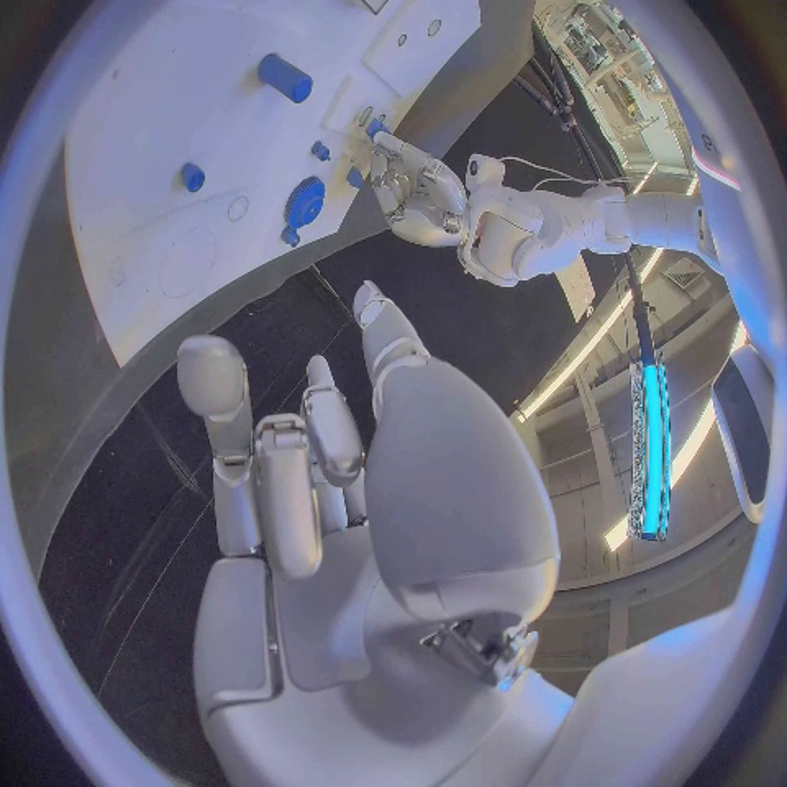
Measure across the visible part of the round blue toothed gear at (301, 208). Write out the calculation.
Actual size: about 5.7 cm
Opposite edges: (293, 226), (317, 178)
Size in pixels = sqrt((317 - 293)^2 + (226 - 178)^2) = 54 px
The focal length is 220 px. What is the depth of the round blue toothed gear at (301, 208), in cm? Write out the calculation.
Distance from the camera = focal length * actual size / size in pixels = 220 * 5.7 / 54 = 23.2 cm
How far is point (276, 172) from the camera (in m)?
0.16
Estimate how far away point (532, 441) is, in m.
2.26
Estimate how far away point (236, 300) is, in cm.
26.0
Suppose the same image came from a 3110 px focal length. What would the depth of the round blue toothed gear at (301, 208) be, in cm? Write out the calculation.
Distance from the camera = focal length * actual size / size in pixels = 3110 * 5.7 / 54 = 328.3 cm
